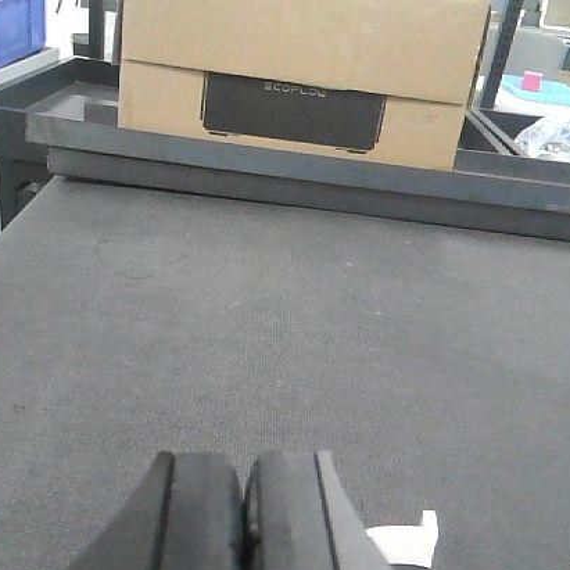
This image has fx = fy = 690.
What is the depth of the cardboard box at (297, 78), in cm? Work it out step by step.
Physical span ≈ 46.0 cm
Endpoints: (121, 73), (470, 84)
Span in pixels = √((470 - 121)² + (84 - 73)²) = 349 px
Depth = focal length · physical span / span in pixels = 690 · 46.0 / 349 = 90.9 cm
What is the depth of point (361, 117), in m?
0.931
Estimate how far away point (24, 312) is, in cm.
64.7
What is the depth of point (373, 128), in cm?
93.5
